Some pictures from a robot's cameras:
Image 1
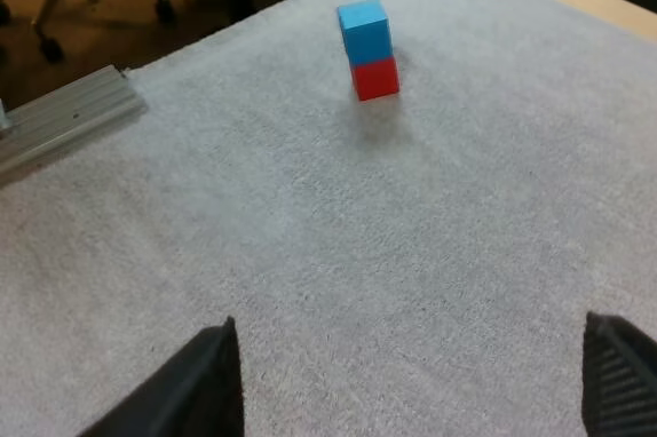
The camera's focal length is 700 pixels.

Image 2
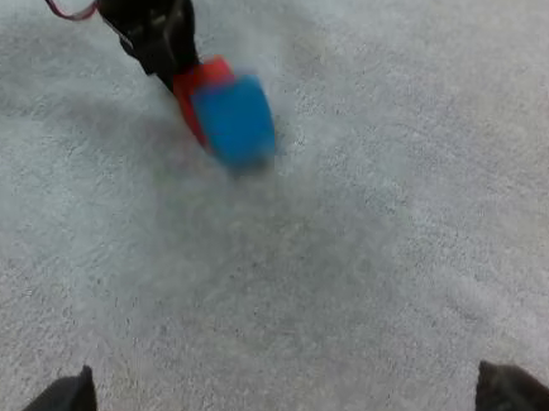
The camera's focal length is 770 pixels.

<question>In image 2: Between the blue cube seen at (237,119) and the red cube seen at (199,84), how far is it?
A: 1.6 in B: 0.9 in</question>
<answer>A</answer>
